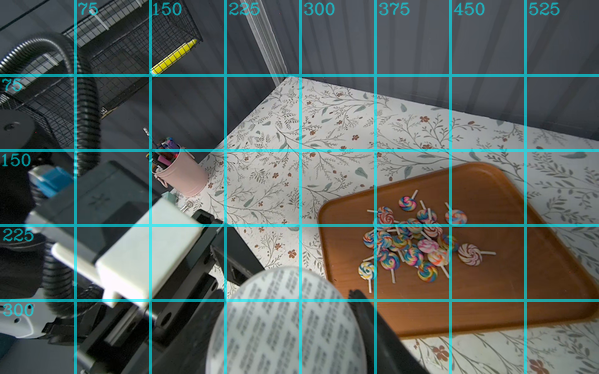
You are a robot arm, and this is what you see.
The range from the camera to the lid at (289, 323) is 7 cm.
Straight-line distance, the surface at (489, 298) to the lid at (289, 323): 34 cm.
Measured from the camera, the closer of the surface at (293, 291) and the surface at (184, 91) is the surface at (293, 291).
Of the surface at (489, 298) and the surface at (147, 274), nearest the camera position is the surface at (147, 274).
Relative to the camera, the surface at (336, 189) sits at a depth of 44 cm.
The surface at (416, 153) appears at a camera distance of 41 cm.
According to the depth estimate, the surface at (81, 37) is 44 cm from the camera.
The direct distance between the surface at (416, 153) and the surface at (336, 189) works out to 17 cm.
